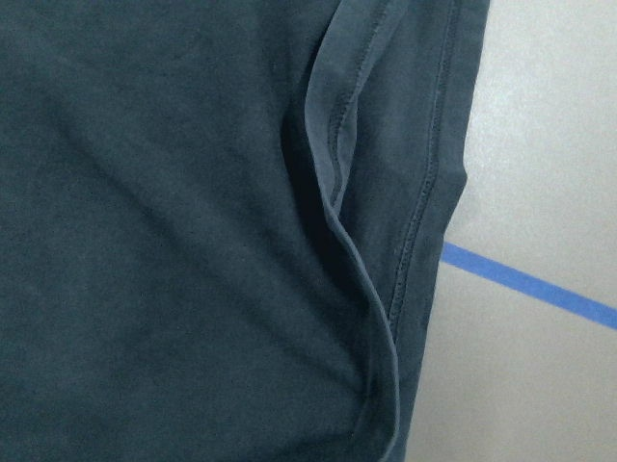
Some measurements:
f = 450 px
The picture puts the spot at pixel 234,81 at a depth of 214 mm.
Measured in 3D, the distance from the spot at pixel 271,379 to the spot at pixel 174,128 is 121 mm.
For the spot at pixel 174,128 versus the spot at pixel 573,60, closer to the camera is the spot at pixel 174,128.
